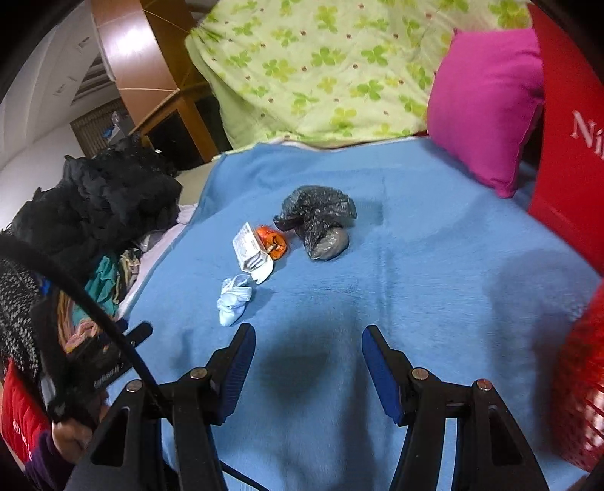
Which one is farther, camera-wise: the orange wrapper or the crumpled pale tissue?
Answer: orange wrapper
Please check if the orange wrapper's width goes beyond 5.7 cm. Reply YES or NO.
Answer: NO
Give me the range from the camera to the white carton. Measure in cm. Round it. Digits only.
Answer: 33
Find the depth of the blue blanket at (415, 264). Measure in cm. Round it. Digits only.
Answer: 24
